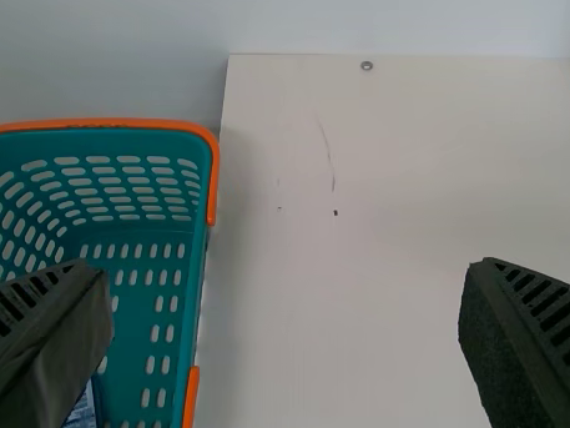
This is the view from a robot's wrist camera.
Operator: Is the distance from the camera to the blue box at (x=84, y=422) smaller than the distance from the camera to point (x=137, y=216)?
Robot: yep
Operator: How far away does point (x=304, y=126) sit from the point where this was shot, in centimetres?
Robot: Its depth is about 55.6 centimetres.
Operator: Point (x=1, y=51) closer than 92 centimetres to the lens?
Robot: yep
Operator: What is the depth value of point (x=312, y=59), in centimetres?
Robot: Around 60.5 centimetres.
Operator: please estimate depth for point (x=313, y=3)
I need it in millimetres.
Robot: Roughly 547 millimetres.
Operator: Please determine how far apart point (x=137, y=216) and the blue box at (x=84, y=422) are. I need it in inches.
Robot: roughly 9.8 inches
